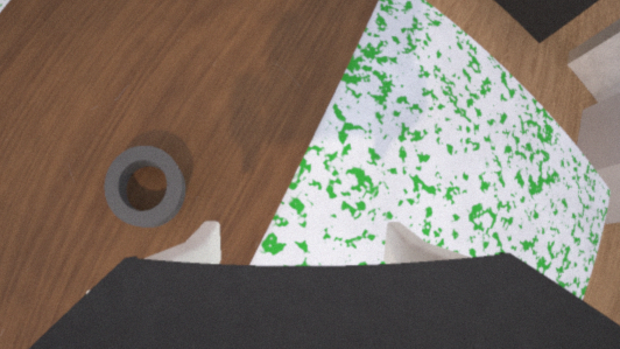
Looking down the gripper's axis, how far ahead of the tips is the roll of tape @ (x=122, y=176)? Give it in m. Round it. 0.06
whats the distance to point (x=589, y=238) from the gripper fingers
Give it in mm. 356
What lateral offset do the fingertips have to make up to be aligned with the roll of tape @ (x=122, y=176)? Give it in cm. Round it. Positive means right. -11
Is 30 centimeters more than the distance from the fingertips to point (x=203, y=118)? Yes.
